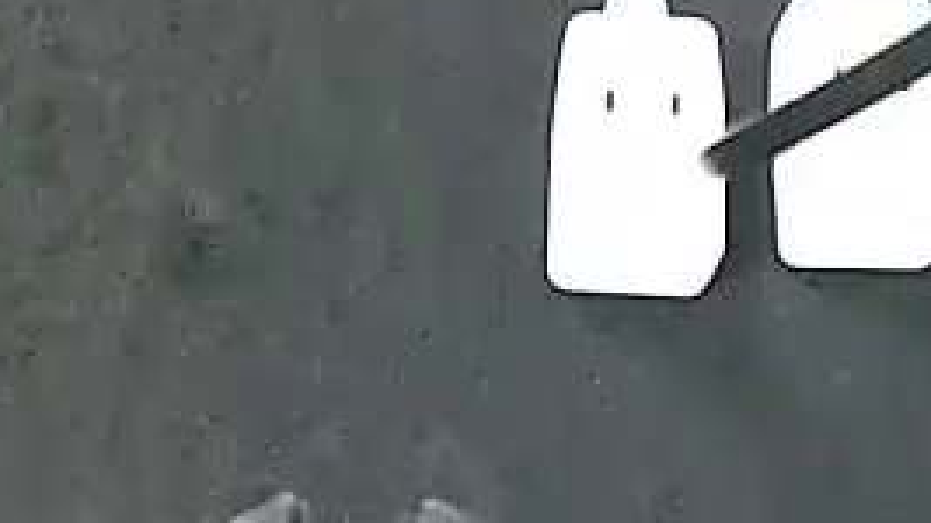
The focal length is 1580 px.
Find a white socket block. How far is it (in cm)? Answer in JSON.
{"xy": [636, 200], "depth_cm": 27.9}
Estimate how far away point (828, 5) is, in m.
0.296
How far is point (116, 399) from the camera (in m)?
0.280
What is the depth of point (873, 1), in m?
0.298
